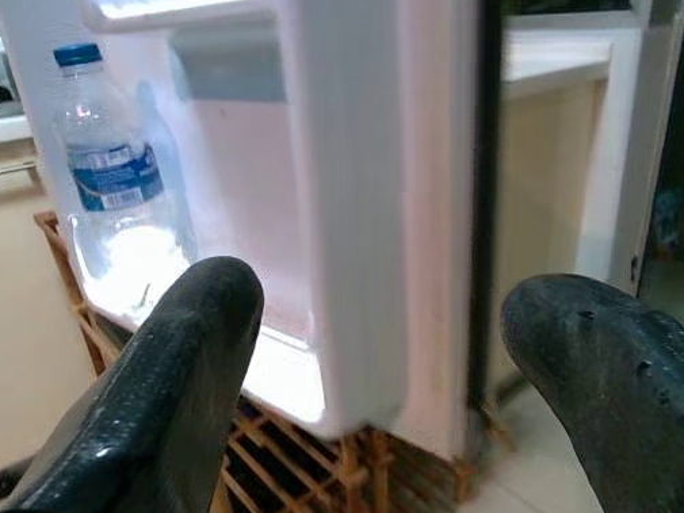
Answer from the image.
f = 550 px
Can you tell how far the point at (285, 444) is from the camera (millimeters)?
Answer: 795 millimeters
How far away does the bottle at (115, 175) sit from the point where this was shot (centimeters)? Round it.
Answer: 39 centimeters
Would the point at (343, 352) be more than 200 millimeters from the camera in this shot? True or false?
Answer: true
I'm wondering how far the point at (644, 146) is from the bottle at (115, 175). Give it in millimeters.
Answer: 1070 millimeters
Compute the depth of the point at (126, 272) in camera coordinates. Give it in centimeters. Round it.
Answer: 43 centimeters
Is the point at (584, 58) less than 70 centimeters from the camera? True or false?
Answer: false
